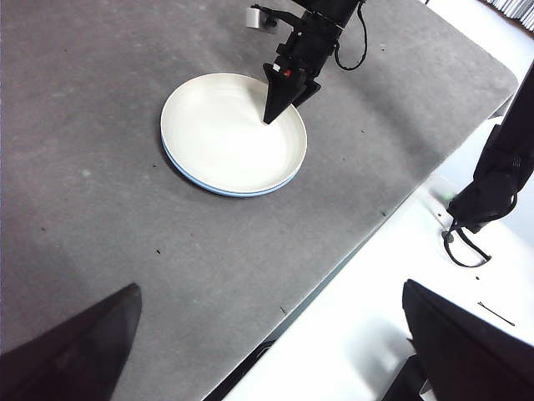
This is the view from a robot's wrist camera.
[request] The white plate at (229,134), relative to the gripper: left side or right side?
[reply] left
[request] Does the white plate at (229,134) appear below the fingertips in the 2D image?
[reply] no
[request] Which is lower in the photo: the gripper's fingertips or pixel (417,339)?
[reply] pixel (417,339)
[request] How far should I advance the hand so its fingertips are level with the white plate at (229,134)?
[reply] 44.1 centimeters
